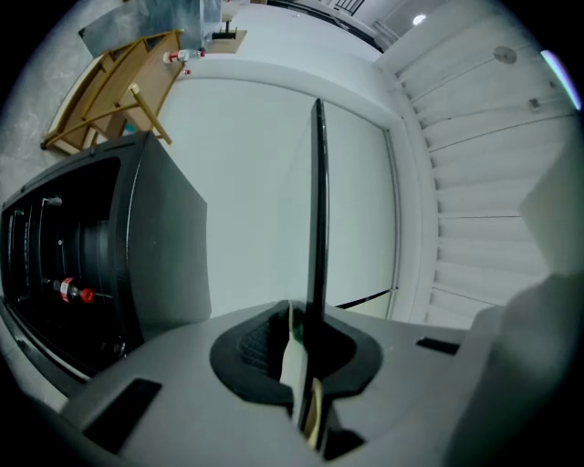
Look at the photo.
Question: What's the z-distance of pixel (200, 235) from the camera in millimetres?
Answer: 377 millimetres

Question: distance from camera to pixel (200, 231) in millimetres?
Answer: 377 millimetres

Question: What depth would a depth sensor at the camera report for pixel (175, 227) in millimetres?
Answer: 224 millimetres

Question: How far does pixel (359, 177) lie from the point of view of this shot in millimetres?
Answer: 1055 millimetres

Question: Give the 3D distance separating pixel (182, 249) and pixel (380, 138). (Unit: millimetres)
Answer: 1843 millimetres

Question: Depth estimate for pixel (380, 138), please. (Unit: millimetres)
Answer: 1169 millimetres

